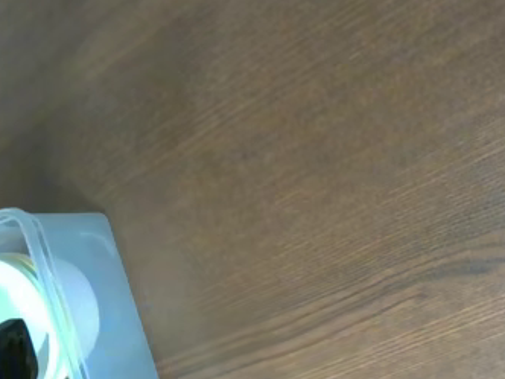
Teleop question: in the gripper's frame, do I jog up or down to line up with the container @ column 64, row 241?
down
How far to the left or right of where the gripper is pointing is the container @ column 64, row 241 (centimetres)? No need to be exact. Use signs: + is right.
-15
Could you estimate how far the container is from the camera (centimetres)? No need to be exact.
35
